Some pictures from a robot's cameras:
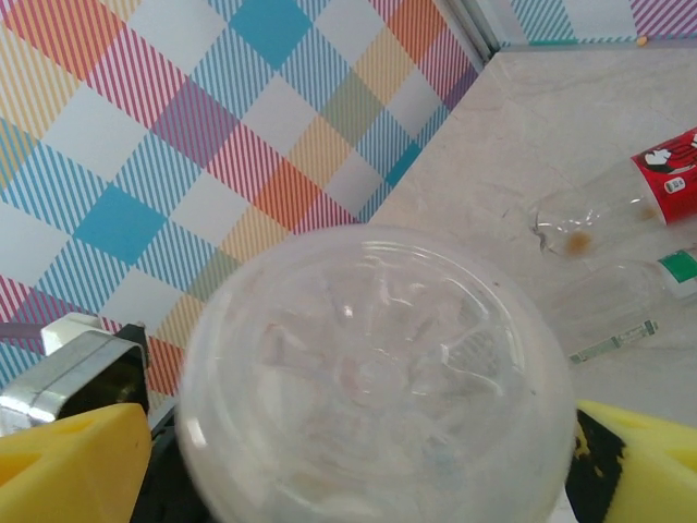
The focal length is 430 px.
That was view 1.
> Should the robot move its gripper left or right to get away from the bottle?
left
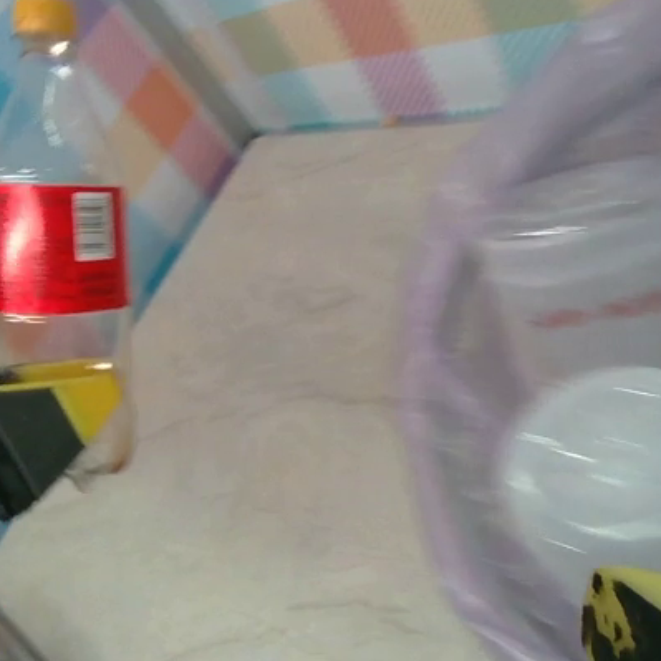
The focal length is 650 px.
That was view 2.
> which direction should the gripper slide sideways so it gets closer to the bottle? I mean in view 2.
left
